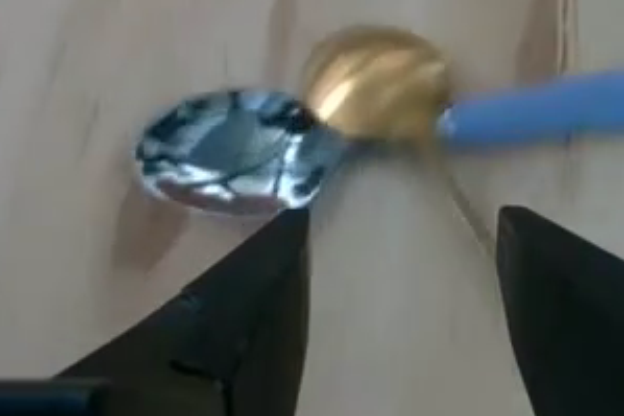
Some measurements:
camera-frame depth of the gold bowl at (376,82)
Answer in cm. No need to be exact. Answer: 18cm
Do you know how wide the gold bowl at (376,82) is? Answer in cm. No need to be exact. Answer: 4cm
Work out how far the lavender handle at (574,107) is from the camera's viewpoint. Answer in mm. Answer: 187mm
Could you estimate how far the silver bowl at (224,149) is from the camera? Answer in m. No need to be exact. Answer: 0.16m
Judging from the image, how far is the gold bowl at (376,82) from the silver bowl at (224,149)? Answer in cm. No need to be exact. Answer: 4cm
